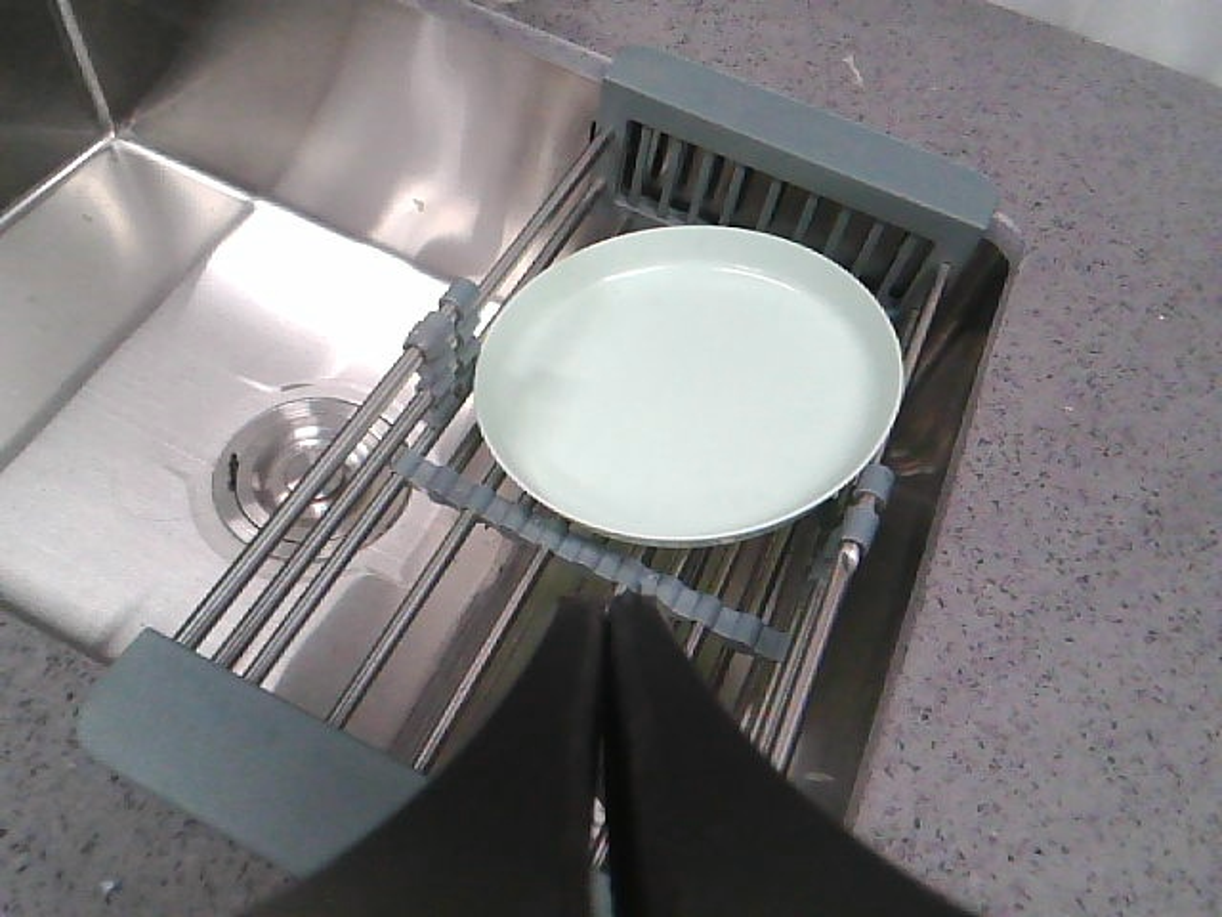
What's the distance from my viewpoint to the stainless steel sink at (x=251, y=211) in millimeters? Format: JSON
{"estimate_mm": 648}
